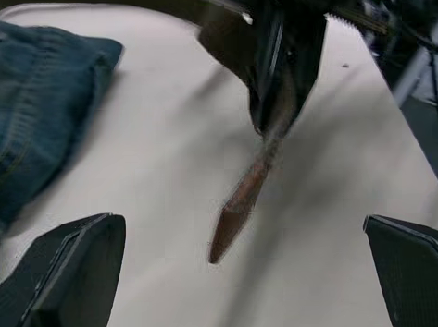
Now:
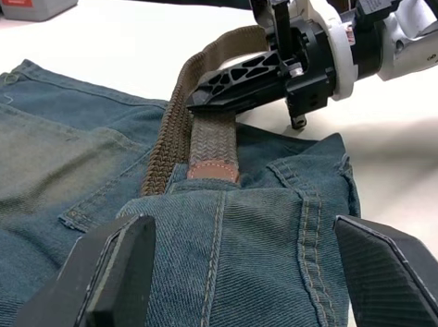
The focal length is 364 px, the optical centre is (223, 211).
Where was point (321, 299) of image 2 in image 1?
moved
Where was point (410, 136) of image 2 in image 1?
hidden
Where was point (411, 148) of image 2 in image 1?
hidden
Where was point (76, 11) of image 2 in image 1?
out of view
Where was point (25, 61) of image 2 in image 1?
out of view
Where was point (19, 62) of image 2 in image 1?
out of view
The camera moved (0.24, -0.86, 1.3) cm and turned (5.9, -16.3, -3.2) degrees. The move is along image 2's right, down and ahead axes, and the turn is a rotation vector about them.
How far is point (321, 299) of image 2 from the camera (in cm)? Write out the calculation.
Match in image 1: it moved, so can't triangulate
Depth ≈ 16.1 cm
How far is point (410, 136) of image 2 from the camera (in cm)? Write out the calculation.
Match in image 1: hidden, so can't triangulate
Depth ≈ 30.5 cm
